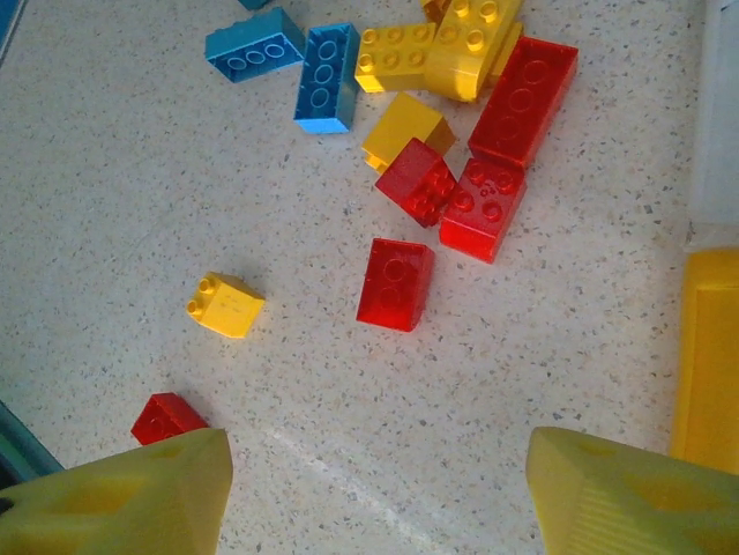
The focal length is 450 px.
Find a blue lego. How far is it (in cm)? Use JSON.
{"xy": [329, 87], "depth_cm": 28.6}
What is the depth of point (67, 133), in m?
0.42
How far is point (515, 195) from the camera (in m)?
0.23
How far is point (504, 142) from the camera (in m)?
0.23
